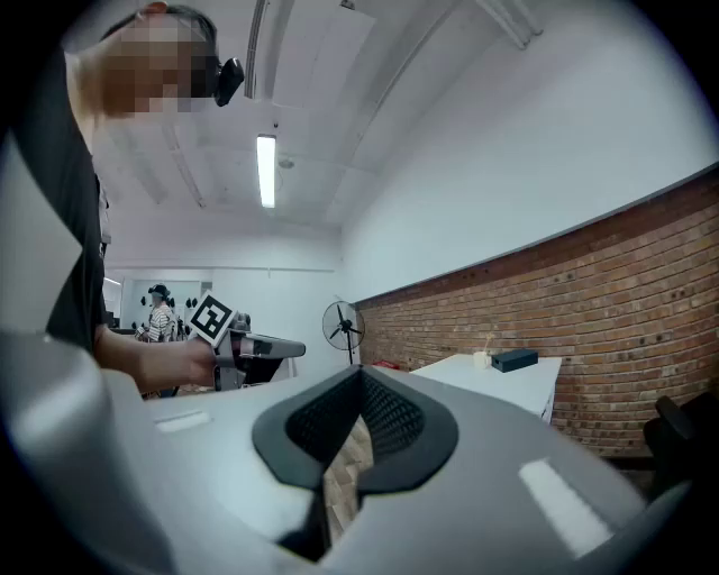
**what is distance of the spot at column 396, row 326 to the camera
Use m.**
2.08

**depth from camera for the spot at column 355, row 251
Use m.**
2.88

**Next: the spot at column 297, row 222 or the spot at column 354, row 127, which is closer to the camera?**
spot at column 354, row 127

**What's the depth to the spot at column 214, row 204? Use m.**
2.52

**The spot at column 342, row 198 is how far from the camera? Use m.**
2.66

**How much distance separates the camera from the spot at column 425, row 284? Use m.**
1.63

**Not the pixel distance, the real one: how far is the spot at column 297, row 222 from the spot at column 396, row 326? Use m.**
2.79

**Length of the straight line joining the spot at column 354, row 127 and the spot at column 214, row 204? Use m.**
2.99

